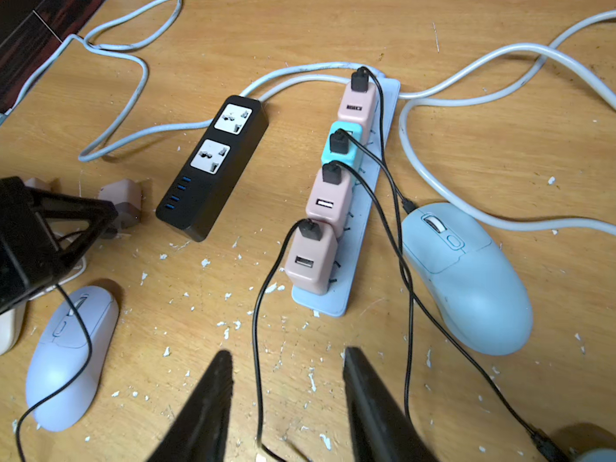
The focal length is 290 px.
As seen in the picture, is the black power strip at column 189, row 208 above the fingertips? Yes.
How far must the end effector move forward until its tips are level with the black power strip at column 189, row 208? About 0.190 m.
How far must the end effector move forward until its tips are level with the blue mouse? About 0.094 m.
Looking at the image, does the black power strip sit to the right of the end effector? No.
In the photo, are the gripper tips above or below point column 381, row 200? Below.
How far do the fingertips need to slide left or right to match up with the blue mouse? Right by 0.127 m.
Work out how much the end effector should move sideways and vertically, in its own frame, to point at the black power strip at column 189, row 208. Left by 0.095 m and down by 0.049 m.
